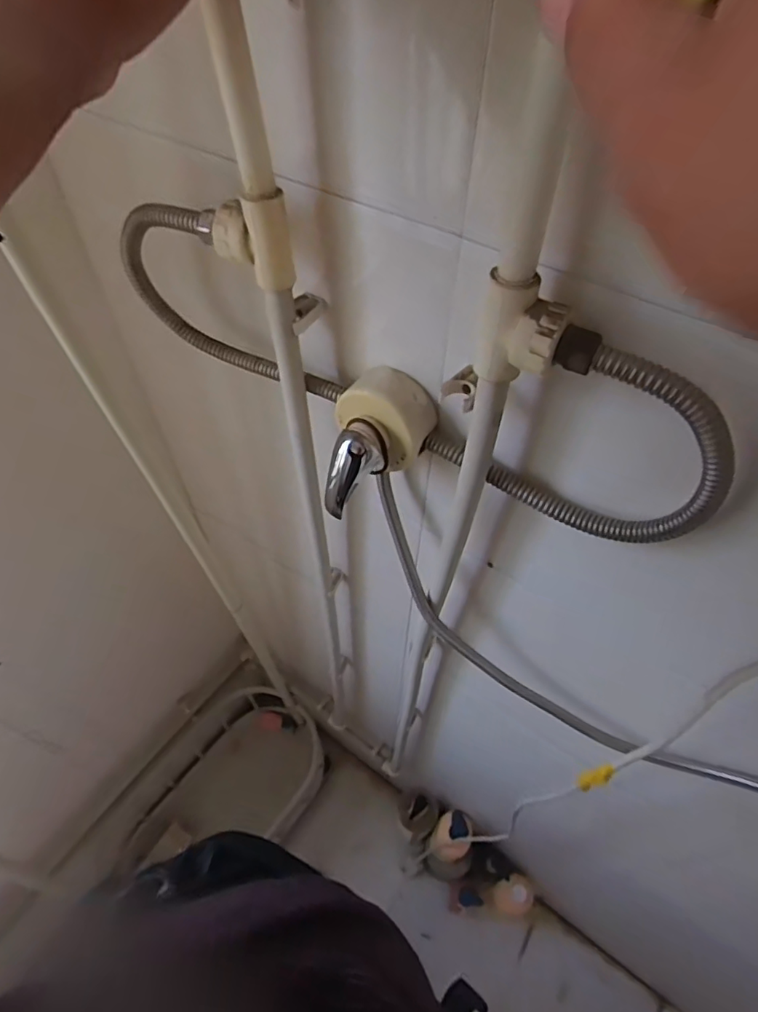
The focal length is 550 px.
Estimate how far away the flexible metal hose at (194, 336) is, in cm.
44.8
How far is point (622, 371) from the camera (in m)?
0.349
